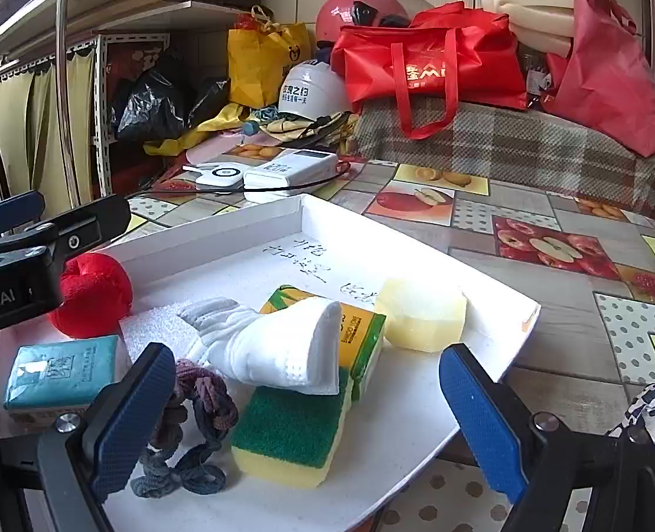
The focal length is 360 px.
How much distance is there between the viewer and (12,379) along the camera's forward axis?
136mm

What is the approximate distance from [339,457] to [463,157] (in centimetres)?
66.0

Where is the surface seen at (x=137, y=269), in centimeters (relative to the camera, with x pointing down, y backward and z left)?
(0.4, -26.7, 15.3)

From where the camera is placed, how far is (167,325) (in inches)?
7.98

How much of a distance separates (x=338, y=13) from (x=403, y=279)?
2.536 ft

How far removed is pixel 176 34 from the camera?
989 millimetres

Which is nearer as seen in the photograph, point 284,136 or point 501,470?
point 501,470

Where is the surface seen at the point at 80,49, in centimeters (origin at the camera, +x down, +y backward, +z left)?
(-65.6, -77.4, 75.2)

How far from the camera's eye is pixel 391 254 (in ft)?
0.952

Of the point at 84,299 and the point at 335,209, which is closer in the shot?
the point at 84,299

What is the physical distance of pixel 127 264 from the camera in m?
0.261

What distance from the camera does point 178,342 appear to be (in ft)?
0.628

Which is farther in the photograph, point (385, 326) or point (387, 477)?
point (385, 326)

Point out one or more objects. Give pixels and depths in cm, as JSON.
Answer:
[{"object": "scouring sponge", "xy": [290, 428], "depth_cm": 14.3}, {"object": "tissue pack", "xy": [63, 369], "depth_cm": 15.1}, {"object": "plush ball", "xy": [93, 296], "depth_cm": 19.2}, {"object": "tray", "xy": [500, 337], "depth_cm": 22.7}, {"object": "foam block", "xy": [423, 313], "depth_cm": 22.1}, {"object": "sock", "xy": [282, 346], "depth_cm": 13.4}]

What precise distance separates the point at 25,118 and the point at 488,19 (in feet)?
5.163

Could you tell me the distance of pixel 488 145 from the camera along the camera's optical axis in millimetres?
646

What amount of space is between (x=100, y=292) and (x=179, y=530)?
0.486 feet

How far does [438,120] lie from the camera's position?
65.1 centimetres
